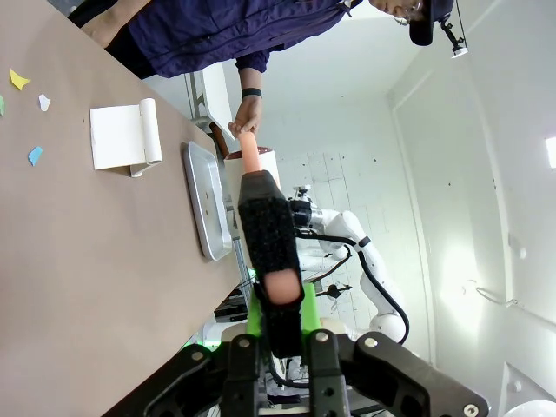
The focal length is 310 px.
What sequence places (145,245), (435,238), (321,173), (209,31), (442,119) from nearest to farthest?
(145,245)
(209,31)
(442,119)
(435,238)
(321,173)

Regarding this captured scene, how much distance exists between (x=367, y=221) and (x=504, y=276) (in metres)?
2.064

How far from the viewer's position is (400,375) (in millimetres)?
88

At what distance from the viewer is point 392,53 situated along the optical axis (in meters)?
2.821

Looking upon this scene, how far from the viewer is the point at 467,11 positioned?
1.727m

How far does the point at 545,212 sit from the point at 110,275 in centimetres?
232.0

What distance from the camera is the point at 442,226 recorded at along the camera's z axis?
10.766ft

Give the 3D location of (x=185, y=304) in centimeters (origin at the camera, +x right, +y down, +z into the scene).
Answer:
(-22.5, 18.3, 67.5)

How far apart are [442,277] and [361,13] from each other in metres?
3.015

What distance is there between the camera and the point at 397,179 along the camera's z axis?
3.997 m

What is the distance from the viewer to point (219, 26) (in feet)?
2.102

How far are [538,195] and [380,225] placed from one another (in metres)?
2.435

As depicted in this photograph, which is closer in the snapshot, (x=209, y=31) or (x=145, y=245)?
(x=145, y=245)

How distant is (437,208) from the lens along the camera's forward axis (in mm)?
3346

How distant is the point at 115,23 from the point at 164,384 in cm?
74.2

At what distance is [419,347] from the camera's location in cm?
396.3

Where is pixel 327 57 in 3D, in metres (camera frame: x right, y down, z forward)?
(0.453, -1.721, 2.912)

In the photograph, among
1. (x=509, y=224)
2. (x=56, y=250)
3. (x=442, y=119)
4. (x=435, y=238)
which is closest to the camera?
(x=56, y=250)

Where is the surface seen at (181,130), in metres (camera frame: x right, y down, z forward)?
(-0.305, -0.278, 0.869)

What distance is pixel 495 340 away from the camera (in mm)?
2317

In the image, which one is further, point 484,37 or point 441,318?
point 441,318

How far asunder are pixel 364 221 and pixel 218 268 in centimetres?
329.4

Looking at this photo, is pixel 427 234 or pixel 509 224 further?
pixel 427 234
